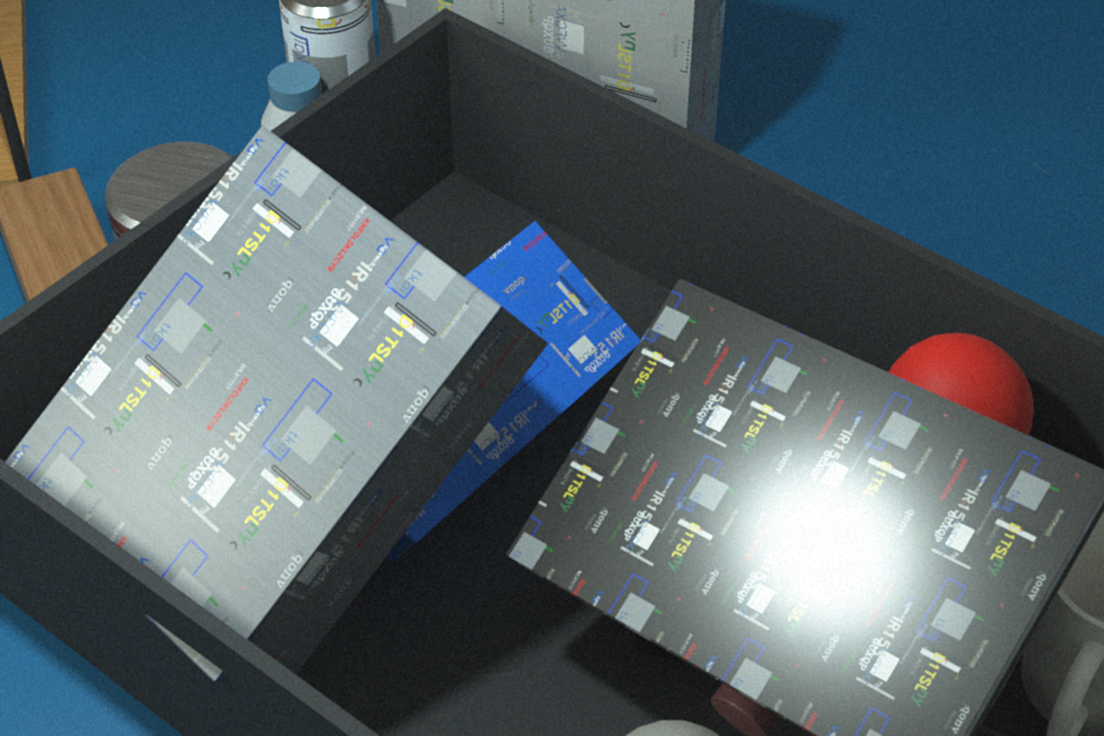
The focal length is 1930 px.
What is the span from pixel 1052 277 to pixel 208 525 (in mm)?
547

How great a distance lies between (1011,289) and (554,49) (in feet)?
1.004

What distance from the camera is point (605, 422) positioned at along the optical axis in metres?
0.912

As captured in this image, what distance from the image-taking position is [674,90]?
113.5cm

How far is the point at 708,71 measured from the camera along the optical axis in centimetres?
116.2

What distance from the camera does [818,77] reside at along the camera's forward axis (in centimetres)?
128.1

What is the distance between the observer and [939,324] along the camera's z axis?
3.303 feet

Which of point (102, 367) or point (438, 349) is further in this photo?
point (102, 367)

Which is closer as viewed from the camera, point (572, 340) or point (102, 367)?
point (102, 367)

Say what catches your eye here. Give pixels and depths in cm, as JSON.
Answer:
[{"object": "box", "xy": [277, 402], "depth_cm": 87.1}]

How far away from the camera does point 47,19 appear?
1.325 metres

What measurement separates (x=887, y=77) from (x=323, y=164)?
0.404 meters

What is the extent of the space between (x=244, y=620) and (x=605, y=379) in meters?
0.311

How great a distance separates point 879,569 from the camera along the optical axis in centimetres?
83.0

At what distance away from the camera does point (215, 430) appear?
878 mm

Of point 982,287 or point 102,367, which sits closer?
point 102,367

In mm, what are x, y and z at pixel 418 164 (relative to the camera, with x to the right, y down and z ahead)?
(-81, -124, 1175)

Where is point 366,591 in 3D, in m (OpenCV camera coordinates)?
(-0.094, 0.114, 0.987)
